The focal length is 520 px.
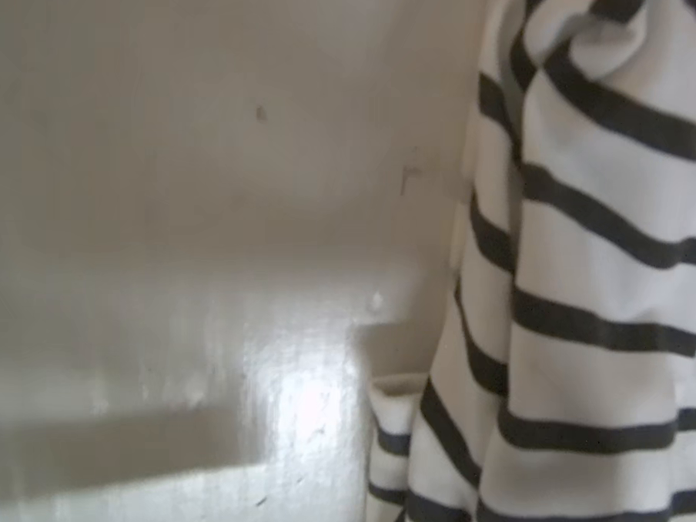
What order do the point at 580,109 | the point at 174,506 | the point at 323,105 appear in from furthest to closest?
the point at 174,506
the point at 323,105
the point at 580,109

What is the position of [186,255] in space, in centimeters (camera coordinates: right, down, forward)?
(-2.7, -0.1, 10.1)

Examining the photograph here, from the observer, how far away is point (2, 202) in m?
0.093

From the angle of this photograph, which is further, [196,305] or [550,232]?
[196,305]

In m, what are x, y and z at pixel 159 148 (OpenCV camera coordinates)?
(-0.029, -0.017, 0.094)

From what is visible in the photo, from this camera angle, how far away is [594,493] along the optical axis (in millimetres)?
85

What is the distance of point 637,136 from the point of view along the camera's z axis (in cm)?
7.2

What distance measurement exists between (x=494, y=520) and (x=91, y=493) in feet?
0.254

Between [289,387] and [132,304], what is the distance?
0.109 ft

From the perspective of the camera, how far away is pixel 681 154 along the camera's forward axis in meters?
0.071

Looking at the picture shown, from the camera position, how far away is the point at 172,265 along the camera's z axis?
0.101 metres

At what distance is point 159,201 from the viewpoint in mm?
97

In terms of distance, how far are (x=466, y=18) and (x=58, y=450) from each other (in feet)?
0.348

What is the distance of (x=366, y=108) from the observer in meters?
0.098

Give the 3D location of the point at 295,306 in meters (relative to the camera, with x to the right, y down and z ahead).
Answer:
(-0.009, 0.008, 0.108)

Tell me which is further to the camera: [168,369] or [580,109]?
[168,369]

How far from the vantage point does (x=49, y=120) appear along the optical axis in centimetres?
9.0

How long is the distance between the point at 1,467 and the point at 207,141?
0.215ft

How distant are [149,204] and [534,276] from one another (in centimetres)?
6.6

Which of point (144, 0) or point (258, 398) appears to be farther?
point (258, 398)

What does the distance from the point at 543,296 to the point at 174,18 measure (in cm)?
7.1

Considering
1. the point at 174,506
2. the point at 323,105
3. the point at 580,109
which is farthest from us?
the point at 174,506

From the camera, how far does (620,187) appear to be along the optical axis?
7.4 centimetres
